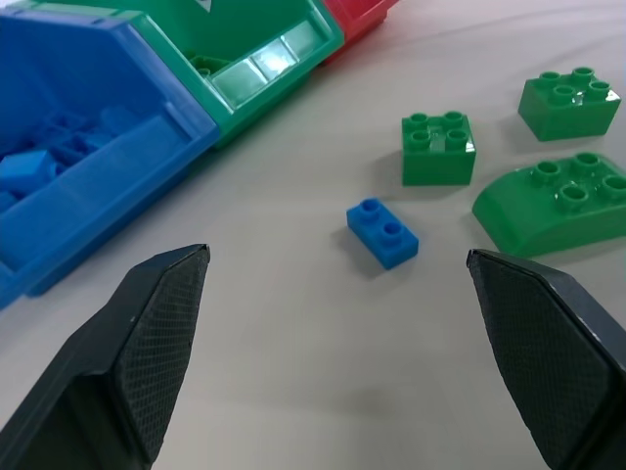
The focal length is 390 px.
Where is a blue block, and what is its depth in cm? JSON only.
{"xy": [381, 234], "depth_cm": 15.2}
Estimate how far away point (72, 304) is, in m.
0.165
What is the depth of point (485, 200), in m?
0.159
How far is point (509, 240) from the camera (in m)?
0.145
